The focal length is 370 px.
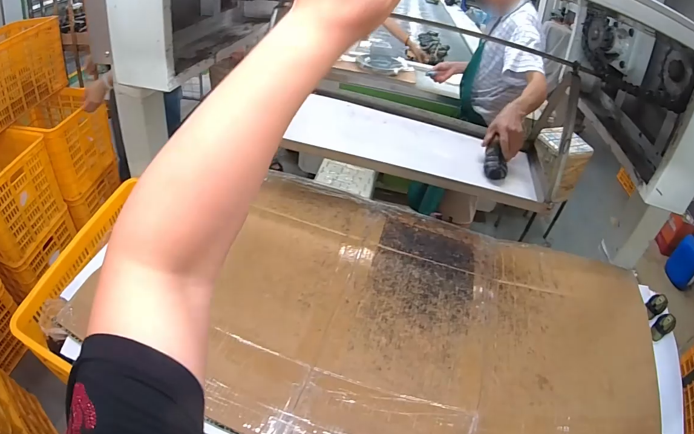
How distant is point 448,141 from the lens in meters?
0.986

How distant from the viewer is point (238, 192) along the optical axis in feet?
0.791

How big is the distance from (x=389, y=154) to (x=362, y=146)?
6.9 cm

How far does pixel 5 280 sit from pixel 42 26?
1.279 m

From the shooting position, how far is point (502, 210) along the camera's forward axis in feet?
7.953

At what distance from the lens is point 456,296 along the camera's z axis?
2.542ft

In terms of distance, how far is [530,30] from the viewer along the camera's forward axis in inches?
42.15

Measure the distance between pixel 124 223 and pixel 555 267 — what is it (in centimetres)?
96.4

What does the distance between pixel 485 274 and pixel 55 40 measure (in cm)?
213.2

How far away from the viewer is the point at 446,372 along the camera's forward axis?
631 millimetres

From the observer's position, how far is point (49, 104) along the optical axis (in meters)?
1.604

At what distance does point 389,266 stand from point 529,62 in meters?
0.818

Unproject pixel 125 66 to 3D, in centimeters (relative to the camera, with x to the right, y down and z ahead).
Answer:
(-36.6, -24.4, 50.2)

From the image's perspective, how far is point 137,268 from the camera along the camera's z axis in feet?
0.649

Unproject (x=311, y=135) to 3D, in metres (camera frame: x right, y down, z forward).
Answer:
(-0.090, -0.206, 0.929)

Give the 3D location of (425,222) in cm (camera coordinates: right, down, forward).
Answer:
(20.0, 1.7, 94.5)

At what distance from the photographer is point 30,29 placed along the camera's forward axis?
3.849 ft

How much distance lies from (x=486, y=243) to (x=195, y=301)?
0.830 metres
